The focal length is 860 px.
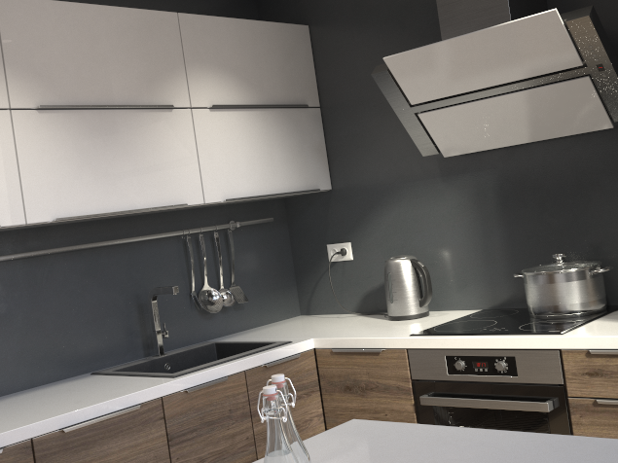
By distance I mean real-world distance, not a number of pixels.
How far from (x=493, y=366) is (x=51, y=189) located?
65.0 inches

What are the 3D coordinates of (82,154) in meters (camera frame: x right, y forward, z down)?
(-0.82, 3.09, -0.28)

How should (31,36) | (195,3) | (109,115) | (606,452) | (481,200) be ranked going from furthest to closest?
(195,3)
(481,200)
(109,115)
(31,36)
(606,452)

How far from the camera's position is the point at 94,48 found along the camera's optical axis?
317cm

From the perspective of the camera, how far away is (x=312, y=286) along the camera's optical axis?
4288 mm

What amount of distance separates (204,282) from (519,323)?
1.42 meters

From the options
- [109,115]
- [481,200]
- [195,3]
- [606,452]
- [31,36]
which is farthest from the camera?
[195,3]

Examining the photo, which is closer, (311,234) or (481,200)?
(481,200)

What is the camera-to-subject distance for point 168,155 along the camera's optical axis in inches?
134

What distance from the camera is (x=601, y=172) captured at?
3.29m

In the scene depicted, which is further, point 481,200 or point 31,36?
point 481,200

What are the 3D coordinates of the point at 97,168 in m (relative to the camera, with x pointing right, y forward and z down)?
(-0.78, 3.14, -0.23)

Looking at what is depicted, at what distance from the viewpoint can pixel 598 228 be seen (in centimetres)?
332

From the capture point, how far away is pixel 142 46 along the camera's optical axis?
11.0 ft

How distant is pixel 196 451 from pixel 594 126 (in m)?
1.85

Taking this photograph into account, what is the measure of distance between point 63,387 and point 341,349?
107 cm

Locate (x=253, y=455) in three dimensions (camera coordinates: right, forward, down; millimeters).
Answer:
(-207, 3208, 831)

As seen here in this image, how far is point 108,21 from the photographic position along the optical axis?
127 inches

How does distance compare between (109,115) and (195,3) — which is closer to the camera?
(109,115)

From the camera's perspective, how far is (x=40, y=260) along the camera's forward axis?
10.8 ft

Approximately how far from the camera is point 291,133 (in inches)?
156

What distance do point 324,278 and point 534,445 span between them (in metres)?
2.57

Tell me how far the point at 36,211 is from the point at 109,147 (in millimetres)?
404
